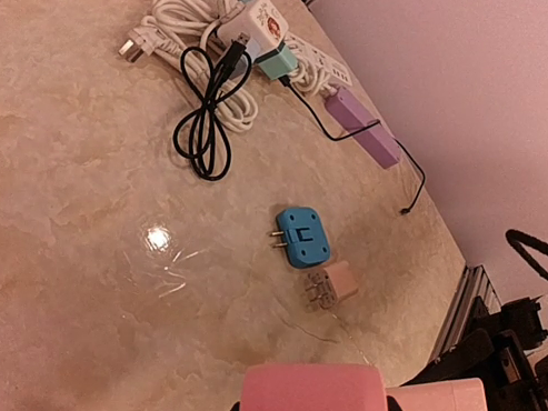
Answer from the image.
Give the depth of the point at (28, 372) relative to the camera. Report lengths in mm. Around 209 millimetres
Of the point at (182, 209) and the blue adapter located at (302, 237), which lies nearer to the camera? The point at (182, 209)
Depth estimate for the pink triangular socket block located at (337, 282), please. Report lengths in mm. Around 406 millimetres
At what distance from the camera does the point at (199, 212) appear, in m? Around 0.362 metres
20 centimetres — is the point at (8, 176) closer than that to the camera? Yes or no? No
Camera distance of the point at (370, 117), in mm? Around 627 millimetres
